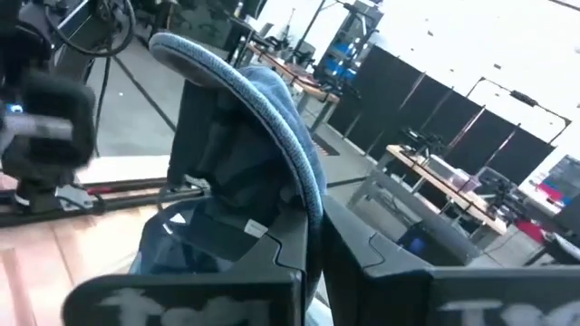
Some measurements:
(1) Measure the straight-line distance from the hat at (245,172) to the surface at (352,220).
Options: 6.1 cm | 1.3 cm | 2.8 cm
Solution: 6.1 cm
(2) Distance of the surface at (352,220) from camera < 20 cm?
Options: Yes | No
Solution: Yes
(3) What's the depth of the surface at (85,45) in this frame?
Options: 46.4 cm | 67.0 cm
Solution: 46.4 cm
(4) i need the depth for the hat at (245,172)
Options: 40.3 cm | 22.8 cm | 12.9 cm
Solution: 12.9 cm
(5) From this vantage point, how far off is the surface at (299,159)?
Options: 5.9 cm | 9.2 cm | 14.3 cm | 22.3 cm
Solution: 9.2 cm
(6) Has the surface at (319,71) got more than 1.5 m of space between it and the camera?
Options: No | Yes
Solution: Yes
